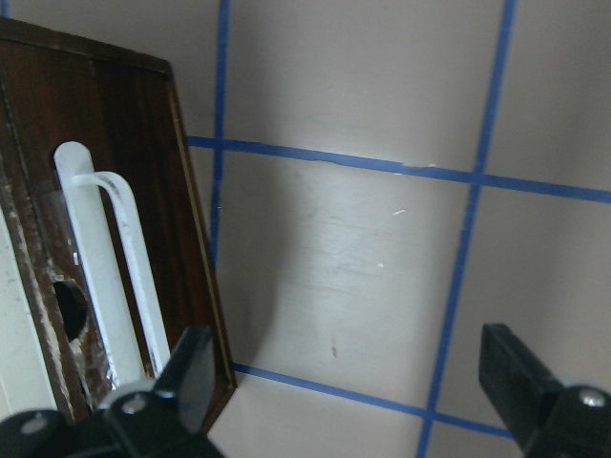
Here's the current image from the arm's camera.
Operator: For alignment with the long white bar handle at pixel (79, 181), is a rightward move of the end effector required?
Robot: nope
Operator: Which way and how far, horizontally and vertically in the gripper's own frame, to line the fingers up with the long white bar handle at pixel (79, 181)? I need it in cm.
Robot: left 16 cm; up 4 cm
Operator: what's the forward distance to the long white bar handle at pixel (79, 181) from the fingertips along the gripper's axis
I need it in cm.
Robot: 13 cm
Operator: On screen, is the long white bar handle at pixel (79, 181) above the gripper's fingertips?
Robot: yep
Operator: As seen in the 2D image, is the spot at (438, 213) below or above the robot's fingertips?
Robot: above
